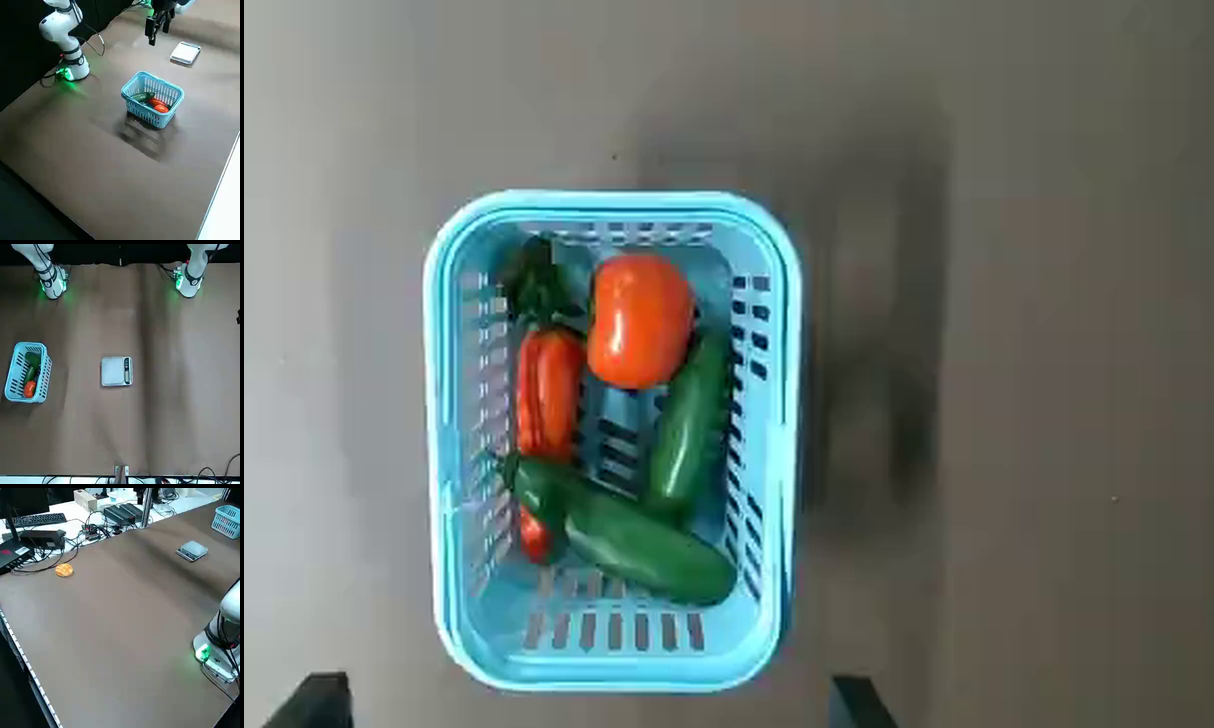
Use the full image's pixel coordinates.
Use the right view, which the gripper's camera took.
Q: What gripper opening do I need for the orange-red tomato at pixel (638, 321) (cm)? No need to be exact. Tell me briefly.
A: Maybe 7 cm.
